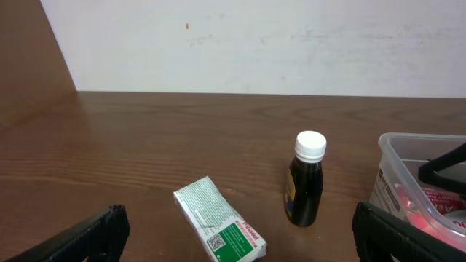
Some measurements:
Prompt: For alignment with the green-and-white carton @ (x=234, y=244), how much vertical motion in the tool frame does the gripper need? No need to be exact.
Response: down 13 centimeters

Prompt: How far across, left or right, is the small dark bottle @ (x=304, y=179) from the jaws? No need to be exact.
Response: right 7 centimeters

Prompt: At what distance from the camera does the green-and-white carton @ (x=234, y=244) appear? No need to be exact.
Response: around 23 centimeters

Prompt: The small dark bottle @ (x=304, y=179) — how far ahead of the fingertips along the approach axis? No need to be exact.
Response: around 13 centimeters

